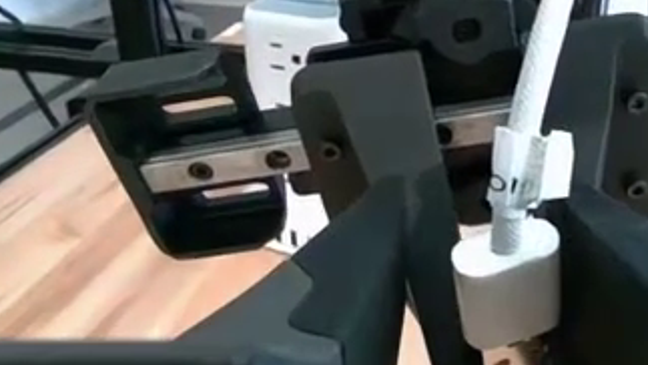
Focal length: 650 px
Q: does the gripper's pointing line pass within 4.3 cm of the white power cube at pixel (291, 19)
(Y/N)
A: N
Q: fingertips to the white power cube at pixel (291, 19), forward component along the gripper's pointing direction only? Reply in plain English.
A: Along the gripper's pointing direction, the white power cube at pixel (291, 19) lies ahead of the fingertips by 24.5 cm.
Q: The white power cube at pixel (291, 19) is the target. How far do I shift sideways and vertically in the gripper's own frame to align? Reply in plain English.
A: The in-plane displacement from the gripper axis to the white power cube at pixel (291, 19) amounts to 8.0 cm to the left and 2.9 cm down.
